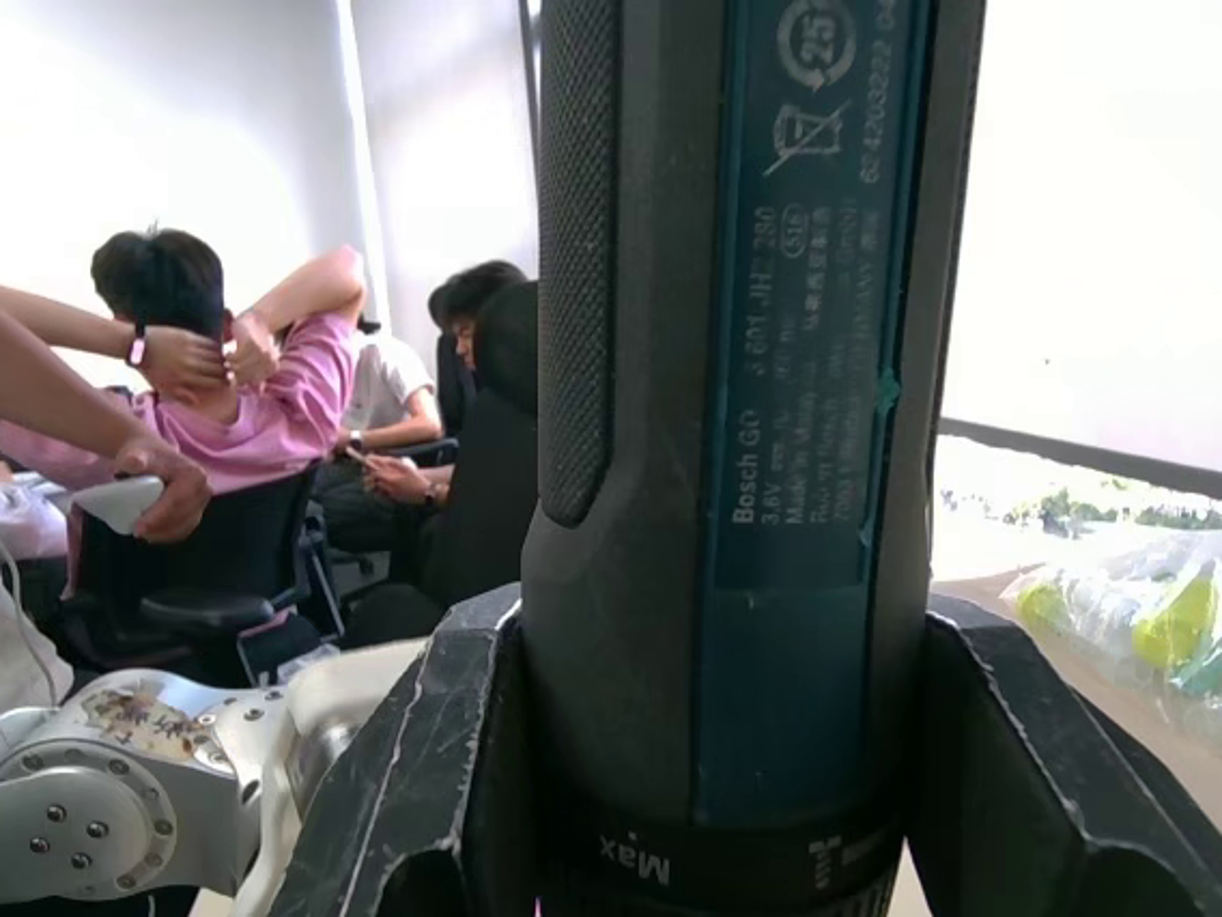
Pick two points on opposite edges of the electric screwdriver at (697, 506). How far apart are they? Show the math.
Actual size ≈ 3.1 cm
Edges: (540, 501), (927, 515)
Size in pixels = √((927 - 540)² + (515 - 501)²) = 387 px
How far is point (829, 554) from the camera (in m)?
0.064
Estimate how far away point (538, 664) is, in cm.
7.4
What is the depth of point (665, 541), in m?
0.064
